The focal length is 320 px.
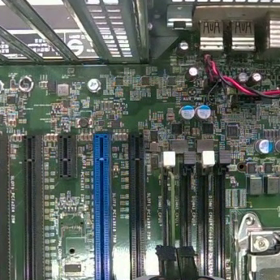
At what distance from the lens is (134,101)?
0.195 metres

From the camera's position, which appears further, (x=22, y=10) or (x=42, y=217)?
(x=42, y=217)

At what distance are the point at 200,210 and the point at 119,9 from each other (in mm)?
126

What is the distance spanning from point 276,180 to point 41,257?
149 millimetres

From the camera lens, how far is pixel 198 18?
0.169m

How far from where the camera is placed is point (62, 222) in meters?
0.196

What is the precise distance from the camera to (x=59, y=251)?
19.6 cm

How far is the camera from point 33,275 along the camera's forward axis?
19.2 centimetres

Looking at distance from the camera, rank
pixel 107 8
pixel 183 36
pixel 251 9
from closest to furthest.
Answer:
1. pixel 107 8
2. pixel 251 9
3. pixel 183 36

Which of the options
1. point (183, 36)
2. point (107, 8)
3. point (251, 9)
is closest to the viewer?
point (107, 8)

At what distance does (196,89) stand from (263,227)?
0.307 feet

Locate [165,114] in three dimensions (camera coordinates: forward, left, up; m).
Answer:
(0.194, -0.016, 0.016)

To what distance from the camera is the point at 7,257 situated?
0.196m

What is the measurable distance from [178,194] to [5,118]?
114 millimetres

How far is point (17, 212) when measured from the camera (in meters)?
0.197

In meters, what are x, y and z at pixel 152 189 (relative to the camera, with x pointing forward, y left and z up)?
(0.194, -0.008, -0.030)

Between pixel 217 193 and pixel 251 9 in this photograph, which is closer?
pixel 251 9

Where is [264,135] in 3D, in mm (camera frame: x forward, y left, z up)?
(191, -77, 3)

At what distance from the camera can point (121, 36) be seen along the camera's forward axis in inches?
5.81

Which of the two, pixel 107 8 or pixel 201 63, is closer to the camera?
pixel 107 8

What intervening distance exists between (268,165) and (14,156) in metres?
0.154

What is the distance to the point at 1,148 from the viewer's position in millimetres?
194

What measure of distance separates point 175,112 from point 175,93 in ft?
0.039
